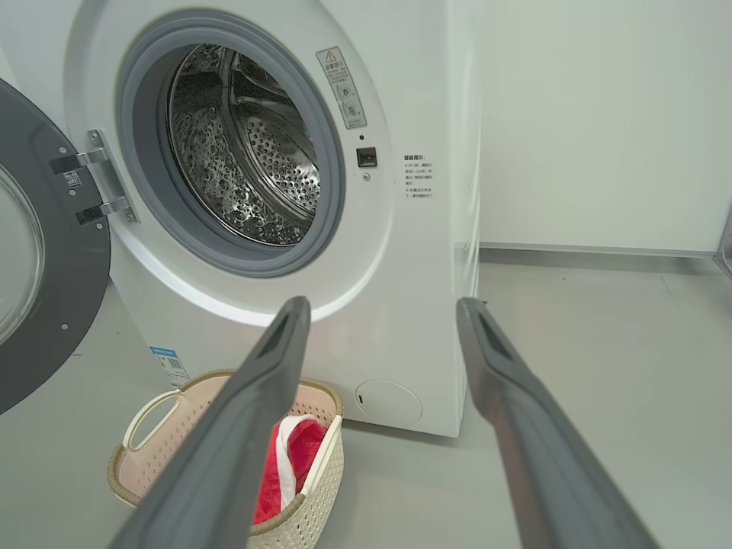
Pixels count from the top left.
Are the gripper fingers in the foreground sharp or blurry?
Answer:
They look blurry.
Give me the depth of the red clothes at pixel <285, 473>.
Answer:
18.7 in
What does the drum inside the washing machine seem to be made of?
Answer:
The drum seems to be made of shiny metal.
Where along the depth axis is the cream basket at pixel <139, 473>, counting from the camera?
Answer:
19.7 in
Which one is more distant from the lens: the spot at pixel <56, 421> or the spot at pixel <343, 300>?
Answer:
the spot at pixel <56, 421>
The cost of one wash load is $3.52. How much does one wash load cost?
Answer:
$3.52
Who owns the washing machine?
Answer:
Can't tell from the photo.
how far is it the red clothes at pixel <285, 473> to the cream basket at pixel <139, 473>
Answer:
8.5 in
